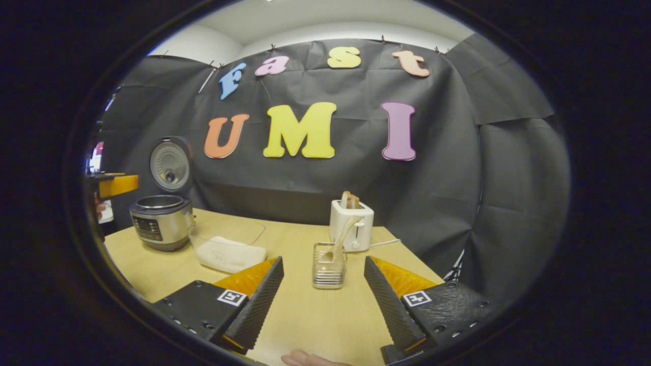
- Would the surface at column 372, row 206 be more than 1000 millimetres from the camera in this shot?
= nope
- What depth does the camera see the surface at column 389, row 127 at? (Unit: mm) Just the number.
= 604
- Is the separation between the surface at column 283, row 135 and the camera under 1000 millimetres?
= yep
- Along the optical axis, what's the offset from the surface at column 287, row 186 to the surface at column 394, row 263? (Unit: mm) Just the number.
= -308
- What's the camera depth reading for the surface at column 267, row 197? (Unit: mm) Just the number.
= 777
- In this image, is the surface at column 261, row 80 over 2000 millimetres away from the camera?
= nope
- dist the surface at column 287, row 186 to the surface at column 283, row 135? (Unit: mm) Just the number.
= 274
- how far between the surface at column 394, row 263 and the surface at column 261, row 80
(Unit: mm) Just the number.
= 1206
